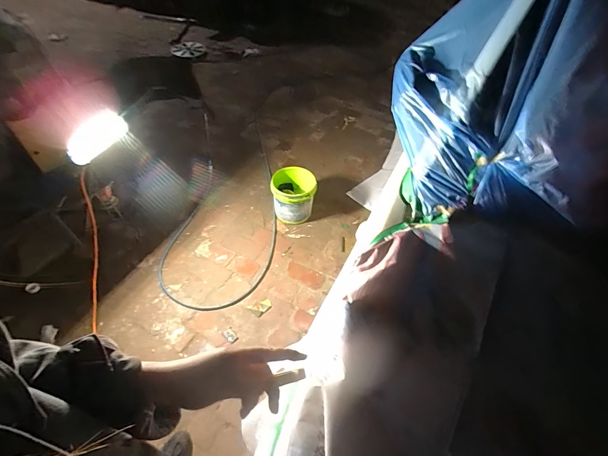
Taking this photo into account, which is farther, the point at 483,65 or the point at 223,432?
the point at 223,432

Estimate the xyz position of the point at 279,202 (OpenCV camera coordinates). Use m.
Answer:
(-0.138, -0.140, 1.768)

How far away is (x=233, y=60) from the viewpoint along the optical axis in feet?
8.042

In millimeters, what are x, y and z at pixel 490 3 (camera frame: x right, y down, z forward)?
(403, -484, 686)

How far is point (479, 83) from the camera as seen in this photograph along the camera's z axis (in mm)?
628

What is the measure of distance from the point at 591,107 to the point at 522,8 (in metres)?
0.244

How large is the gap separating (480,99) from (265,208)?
1414 mm

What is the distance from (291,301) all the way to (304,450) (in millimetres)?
1147

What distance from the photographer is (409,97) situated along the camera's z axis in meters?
0.750

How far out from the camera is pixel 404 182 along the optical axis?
70.8 centimetres

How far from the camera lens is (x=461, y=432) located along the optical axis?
1.322 feet

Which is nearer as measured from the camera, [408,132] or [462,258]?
[462,258]

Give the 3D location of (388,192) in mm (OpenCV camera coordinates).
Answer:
(219, -92, 823)

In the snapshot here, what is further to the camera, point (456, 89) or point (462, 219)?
point (456, 89)

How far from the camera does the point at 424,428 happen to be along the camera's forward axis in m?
0.408

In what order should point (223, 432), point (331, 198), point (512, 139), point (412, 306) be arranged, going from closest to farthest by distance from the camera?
1. point (412, 306)
2. point (512, 139)
3. point (223, 432)
4. point (331, 198)

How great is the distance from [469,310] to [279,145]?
1.945 meters

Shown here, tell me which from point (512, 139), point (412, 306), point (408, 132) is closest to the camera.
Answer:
point (412, 306)

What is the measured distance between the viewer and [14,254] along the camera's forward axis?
1589mm

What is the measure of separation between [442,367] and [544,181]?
1.154 ft

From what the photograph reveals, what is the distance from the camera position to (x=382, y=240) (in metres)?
0.617

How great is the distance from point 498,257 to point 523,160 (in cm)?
17.4
